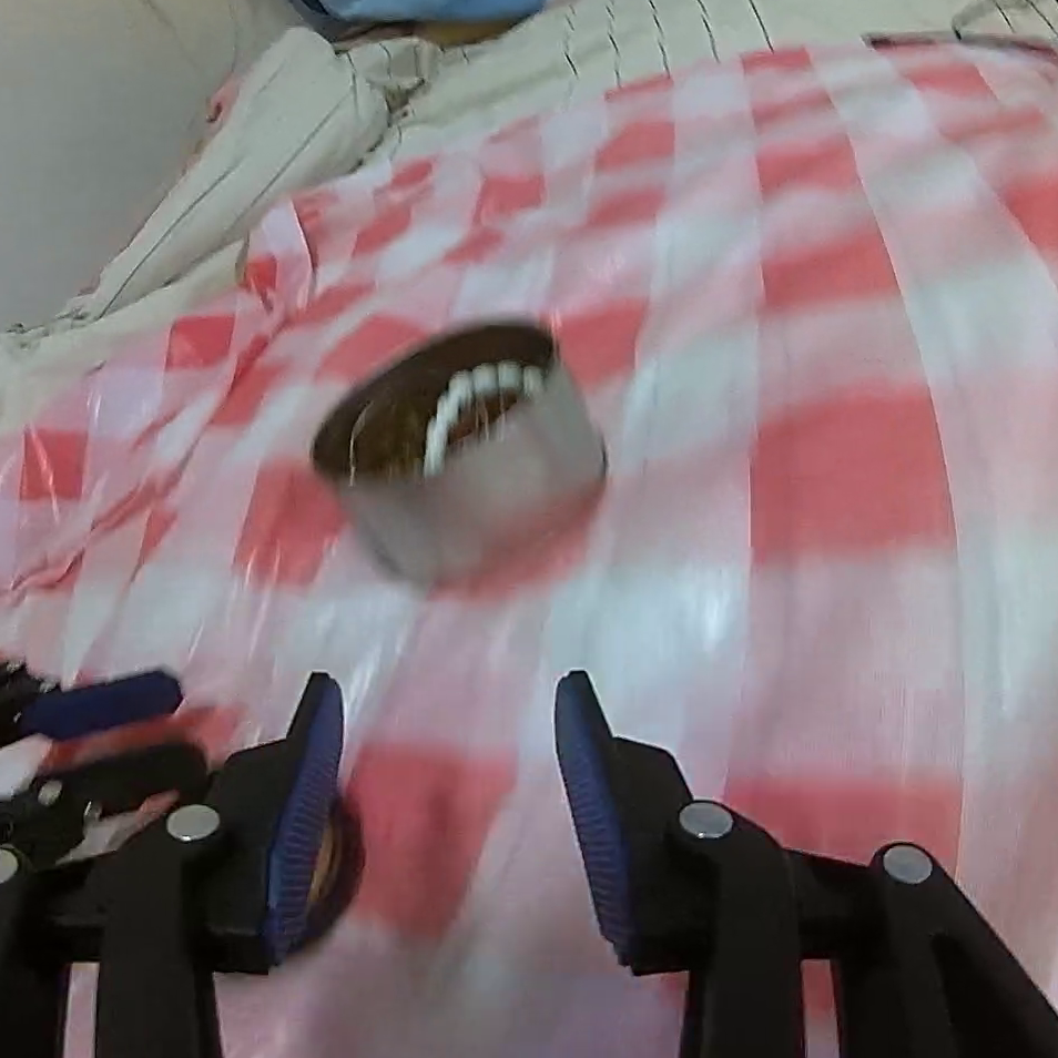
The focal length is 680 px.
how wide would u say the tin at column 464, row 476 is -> around 8.9 centimetres
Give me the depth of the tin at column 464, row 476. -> around 20.6 centimetres
